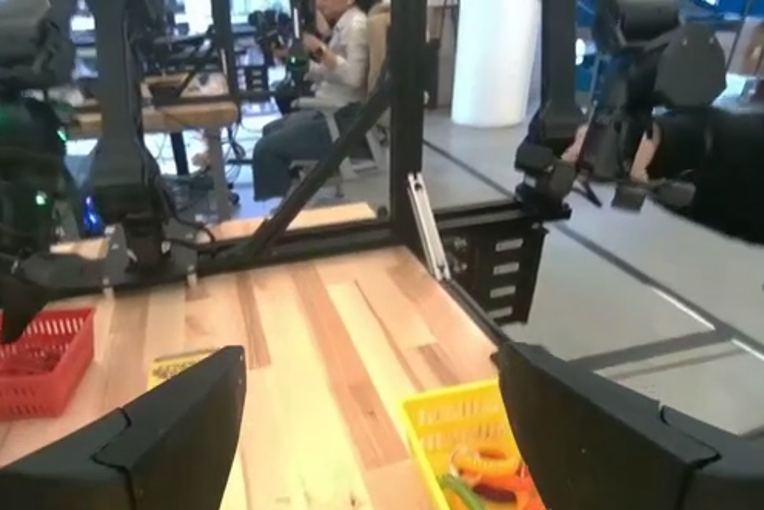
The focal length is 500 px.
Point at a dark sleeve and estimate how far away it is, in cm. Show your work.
Position in the image: (743, 156)
Edges: (734, 236), (741, 115)
Apparent span = sqrt((741 - 734)**2 + (236 - 115)**2) = 121 px
Actual span ~ 11.5 cm
Depth = focal length * actual span / apparent span = 500 * 11.5 / 121 = 47.5 cm
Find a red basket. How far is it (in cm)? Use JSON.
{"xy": [0, 382], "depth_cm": 43.0}
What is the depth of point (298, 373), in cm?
50.1
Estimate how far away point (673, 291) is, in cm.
216.1
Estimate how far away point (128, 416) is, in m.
0.070
